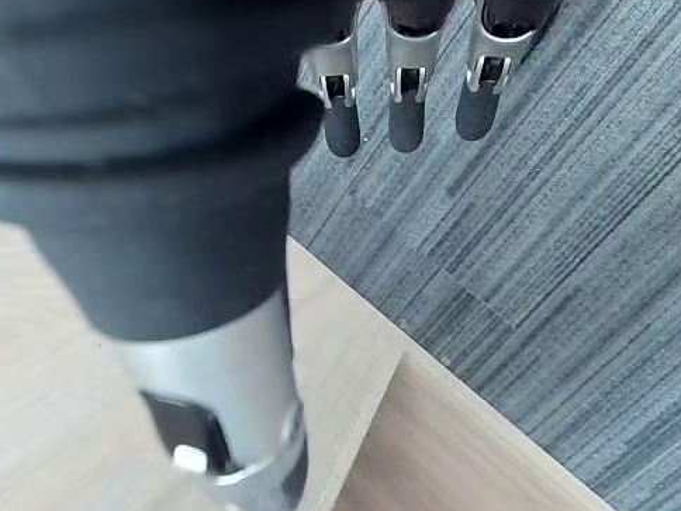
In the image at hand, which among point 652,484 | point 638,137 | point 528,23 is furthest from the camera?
point 652,484

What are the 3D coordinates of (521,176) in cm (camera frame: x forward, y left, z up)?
(54.6, -23.5, 10.3)

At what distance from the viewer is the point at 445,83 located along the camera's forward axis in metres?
0.549

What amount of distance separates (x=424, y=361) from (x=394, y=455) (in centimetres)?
14.4

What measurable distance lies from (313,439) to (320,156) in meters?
0.398

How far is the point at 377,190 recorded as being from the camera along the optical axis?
2.007ft

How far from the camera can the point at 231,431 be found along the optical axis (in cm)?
6.4

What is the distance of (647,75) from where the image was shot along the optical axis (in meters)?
0.480

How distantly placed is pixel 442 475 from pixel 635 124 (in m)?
0.525

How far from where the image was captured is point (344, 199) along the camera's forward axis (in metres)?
0.631

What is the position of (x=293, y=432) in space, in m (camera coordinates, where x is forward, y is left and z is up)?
(0.073, 0.008, -0.030)

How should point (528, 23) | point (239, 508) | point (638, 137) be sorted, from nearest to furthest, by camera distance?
point (239, 508)
point (528, 23)
point (638, 137)

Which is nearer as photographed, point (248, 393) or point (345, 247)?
point (248, 393)

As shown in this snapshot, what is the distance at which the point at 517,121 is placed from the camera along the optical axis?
0.534 metres

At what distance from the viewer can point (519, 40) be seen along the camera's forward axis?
0.387 ft

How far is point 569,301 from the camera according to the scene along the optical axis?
0.563 meters

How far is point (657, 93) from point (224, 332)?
1.984 ft

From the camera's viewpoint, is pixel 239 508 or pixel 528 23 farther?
pixel 528 23

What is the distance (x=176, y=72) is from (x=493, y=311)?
1.991ft

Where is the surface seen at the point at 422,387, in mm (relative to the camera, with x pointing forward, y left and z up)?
(596, -114, -184)

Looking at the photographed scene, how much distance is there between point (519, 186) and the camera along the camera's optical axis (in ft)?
1.802

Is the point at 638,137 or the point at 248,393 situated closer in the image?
the point at 248,393

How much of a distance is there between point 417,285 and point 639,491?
16.68 inches
